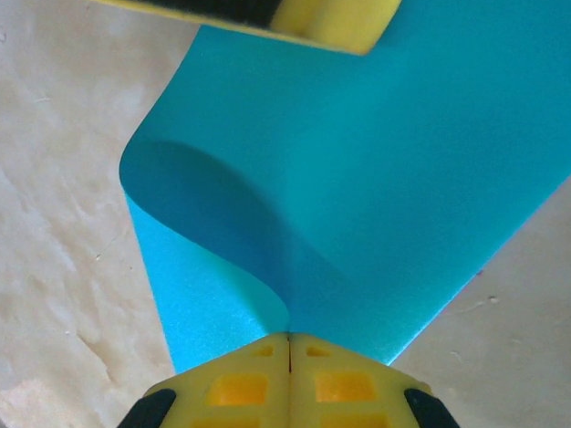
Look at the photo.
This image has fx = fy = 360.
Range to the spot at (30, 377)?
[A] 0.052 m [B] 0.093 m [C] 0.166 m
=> C
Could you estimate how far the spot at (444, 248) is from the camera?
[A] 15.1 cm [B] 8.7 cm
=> B
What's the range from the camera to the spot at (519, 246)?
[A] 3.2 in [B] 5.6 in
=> A
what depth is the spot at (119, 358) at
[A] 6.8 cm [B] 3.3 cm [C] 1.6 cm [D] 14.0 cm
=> D
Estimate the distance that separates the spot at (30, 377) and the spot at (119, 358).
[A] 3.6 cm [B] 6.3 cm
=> B
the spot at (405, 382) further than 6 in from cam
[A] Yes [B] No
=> B
